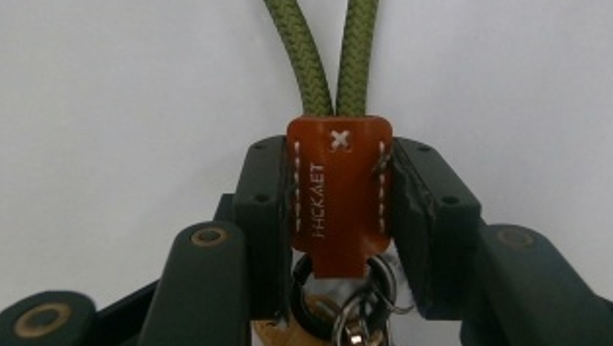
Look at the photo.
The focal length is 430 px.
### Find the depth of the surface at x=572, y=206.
120 mm

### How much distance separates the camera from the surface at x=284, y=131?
104 mm

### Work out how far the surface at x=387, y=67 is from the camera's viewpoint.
114 mm

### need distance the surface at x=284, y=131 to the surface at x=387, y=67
34 mm

